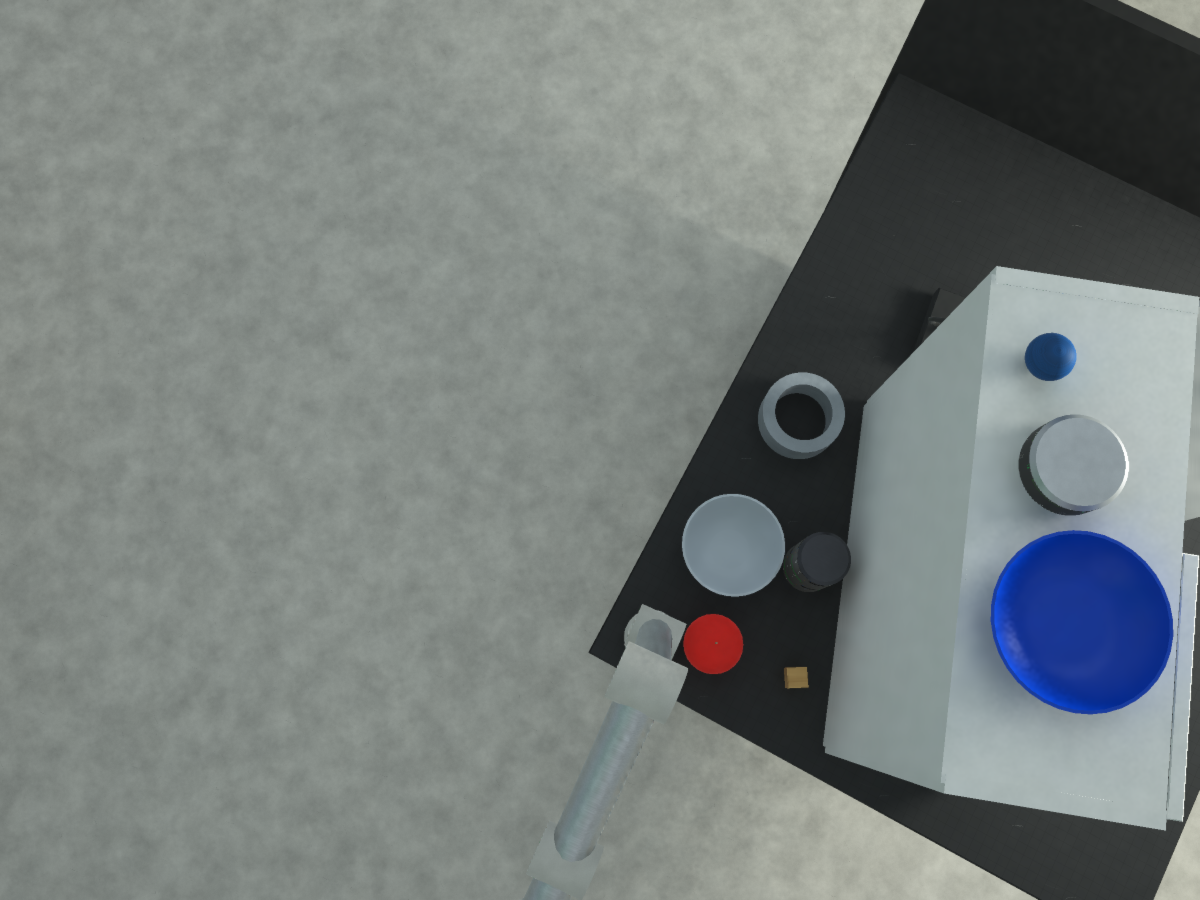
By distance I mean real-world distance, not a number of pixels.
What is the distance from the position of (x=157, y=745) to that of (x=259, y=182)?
1.234m

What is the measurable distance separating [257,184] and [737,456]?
4.984 ft

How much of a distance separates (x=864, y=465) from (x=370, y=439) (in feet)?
4.171

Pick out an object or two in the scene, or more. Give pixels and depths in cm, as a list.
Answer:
- can (817, 562): 139.2 cm
- bowl (1082, 622): 98.0 cm

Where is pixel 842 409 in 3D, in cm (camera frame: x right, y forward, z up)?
(32.1, 150.6, 5.4)

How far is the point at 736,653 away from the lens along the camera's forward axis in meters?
1.434

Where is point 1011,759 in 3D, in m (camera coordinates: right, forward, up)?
(0.348, 0.962, -0.262)

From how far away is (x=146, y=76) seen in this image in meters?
2.609

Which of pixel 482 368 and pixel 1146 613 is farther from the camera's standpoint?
pixel 482 368

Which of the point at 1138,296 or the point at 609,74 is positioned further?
the point at 609,74

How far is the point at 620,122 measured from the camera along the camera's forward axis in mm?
2585

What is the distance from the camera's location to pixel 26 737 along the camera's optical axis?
7.619 ft

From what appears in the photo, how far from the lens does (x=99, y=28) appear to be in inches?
103.65

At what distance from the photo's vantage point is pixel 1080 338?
1.034 m

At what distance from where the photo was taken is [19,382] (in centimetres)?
246.8

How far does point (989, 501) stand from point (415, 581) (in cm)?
157.6

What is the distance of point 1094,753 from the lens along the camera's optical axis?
96.3 centimetres

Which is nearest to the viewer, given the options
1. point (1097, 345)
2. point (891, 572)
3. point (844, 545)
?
point (1097, 345)
